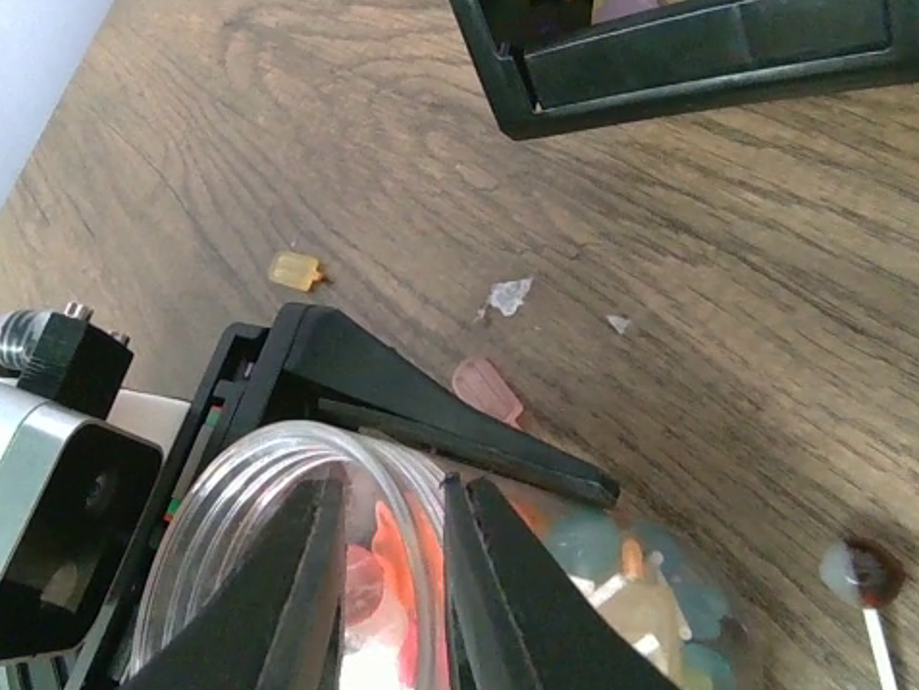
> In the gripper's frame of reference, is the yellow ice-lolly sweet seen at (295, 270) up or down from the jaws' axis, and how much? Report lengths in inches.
Down by 3.0 in
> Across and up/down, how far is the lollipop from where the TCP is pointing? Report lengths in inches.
Right by 3.8 in and down by 2.1 in
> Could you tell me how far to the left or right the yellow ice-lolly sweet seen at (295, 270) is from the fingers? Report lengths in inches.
Left by 1.6 in
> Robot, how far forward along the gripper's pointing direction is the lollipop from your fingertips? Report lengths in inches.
Approximately 1.6 in
